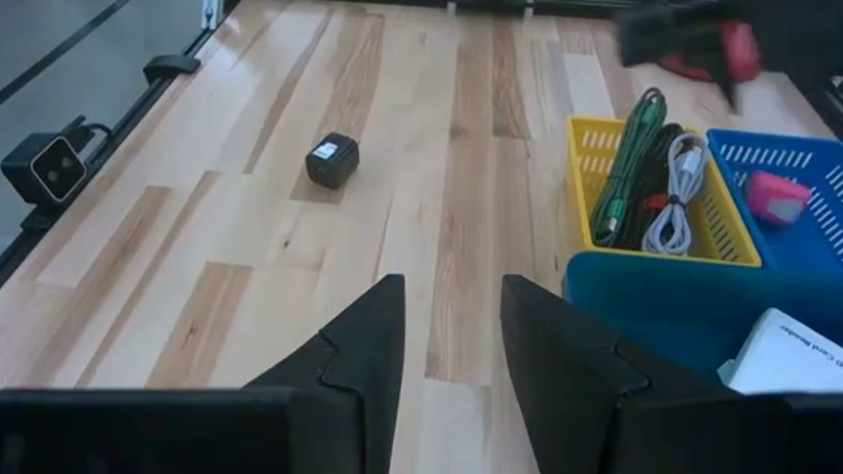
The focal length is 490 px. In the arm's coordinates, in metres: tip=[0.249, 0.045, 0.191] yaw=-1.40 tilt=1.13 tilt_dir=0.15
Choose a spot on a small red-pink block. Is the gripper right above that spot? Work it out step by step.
Small red-pink block: at (779, 197)
Where the gripper would land: below the image
Error right in the image: about 0.298 m
Error up in the image: about 0.218 m
Image right, in the arm's axes = (cos(yaw), sin(yaw)) = (cos(-1.40), sin(-1.40)) = (0.170, -0.985)
Image up, in the arm's axes = (-sin(yaw), cos(yaw)) = (0.985, 0.170)
Move = error right * image right + error up * image up = 0.298 * (0.170, -0.985) + 0.218 * (0.985, 0.170) = (0.265, -0.256) m
New position = tip + move = (0.249, 0.045) + (0.265, -0.256) = (0.514, -0.211) m
Distance to move = sqrt(0.265^2 + (-0.256)^2) = 0.368 m
Lined up (within 0.02 m)? 0.368 >= 0.02, so no
